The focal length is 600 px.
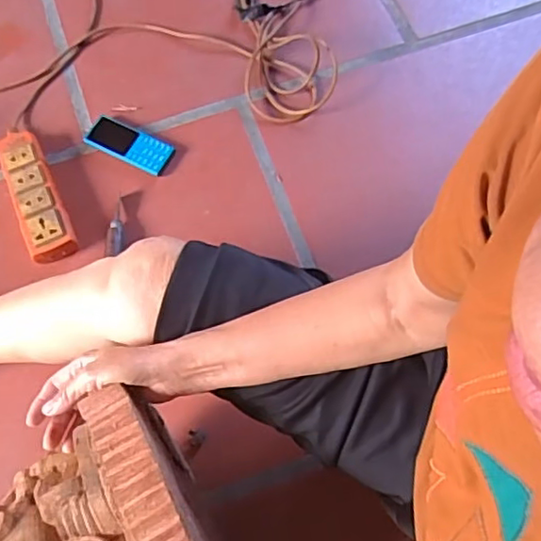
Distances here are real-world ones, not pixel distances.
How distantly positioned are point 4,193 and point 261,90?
15.91 inches

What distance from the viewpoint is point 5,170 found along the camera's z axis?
0.822m

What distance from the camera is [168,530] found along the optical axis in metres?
0.481

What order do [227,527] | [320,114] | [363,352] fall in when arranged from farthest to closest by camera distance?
[320,114], [227,527], [363,352]

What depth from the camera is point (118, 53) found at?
0.921 metres

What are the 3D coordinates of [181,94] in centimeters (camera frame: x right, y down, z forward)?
(-13.6, -26.7, 90.5)

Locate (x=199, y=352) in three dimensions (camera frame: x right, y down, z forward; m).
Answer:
(-0.063, 0.073, 0.527)

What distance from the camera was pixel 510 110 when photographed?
28.4cm

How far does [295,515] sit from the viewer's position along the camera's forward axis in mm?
701

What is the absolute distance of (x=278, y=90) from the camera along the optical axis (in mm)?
910

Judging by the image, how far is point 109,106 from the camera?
0.896 metres

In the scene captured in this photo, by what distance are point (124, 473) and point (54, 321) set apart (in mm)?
190

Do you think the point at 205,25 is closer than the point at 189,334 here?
No

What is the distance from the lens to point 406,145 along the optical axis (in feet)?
2.857

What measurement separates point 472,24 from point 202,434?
2.446ft

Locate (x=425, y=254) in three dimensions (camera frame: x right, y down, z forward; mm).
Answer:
(104, -11, 410)

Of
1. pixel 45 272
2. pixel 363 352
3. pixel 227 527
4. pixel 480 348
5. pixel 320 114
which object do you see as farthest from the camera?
pixel 320 114

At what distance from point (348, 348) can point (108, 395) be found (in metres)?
0.212

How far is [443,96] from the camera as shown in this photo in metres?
0.889

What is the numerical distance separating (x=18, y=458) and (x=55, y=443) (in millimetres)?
221

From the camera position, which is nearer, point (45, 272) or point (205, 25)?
point (45, 272)

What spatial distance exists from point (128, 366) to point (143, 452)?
7.5 cm

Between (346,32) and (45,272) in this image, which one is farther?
(346,32)
